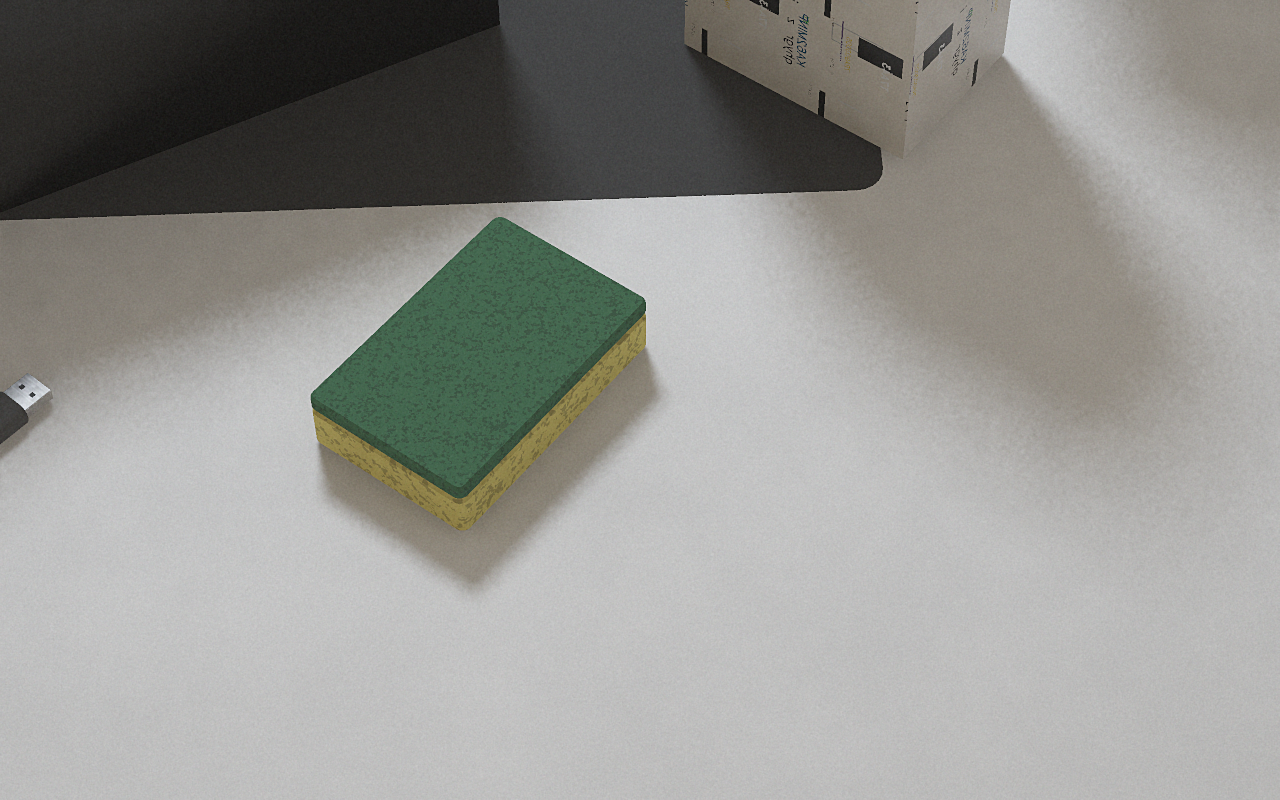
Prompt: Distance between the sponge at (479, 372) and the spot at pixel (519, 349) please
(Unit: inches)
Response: 0.6

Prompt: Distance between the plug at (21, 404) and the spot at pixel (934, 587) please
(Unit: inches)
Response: 12.4

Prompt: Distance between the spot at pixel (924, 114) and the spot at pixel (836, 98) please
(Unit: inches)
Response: 1.3

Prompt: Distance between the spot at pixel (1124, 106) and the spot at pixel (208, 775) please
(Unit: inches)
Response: 16.7

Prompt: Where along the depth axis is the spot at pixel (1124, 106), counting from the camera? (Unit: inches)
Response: 41.4

